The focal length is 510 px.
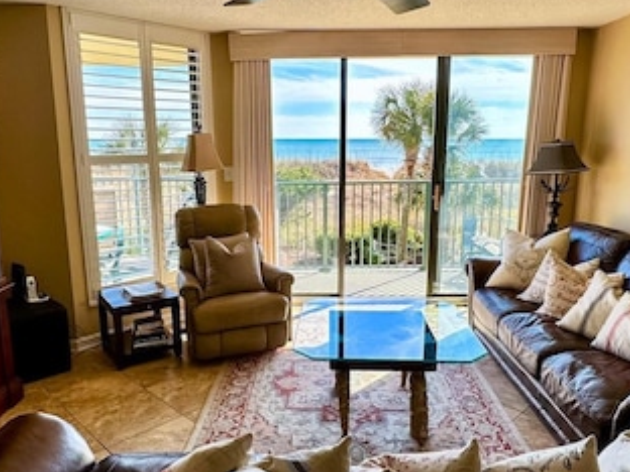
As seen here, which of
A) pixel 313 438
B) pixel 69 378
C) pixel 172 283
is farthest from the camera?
pixel 172 283

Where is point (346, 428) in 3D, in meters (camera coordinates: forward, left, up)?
(2.61, -0.16, -0.99)

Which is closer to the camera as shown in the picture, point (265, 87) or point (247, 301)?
point (247, 301)

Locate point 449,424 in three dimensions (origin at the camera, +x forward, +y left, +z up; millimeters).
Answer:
(2708, -710, -1005)

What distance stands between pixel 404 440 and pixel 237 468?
1548 millimetres

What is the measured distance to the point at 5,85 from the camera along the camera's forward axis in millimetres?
3376

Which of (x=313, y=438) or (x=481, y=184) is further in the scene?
(x=481, y=184)

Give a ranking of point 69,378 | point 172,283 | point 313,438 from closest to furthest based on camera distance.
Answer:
point 313,438 < point 69,378 < point 172,283

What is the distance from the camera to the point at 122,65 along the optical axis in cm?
374

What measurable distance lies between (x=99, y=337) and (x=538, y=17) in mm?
4031

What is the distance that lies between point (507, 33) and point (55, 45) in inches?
135

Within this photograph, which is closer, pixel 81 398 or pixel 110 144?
pixel 81 398

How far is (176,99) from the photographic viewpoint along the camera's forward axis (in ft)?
13.4

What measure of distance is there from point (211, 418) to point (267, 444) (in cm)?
41

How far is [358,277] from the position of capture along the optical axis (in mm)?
5097

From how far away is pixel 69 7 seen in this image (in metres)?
3.37

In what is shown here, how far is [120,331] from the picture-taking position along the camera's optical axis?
3.26 metres

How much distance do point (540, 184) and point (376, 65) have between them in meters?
1.80

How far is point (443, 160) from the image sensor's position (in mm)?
4625

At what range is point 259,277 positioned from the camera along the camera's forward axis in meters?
3.65

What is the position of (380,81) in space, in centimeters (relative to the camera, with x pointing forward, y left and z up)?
(449, -57, 134)

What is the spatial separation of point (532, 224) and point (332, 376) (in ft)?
8.41

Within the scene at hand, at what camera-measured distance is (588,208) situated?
4.39 meters
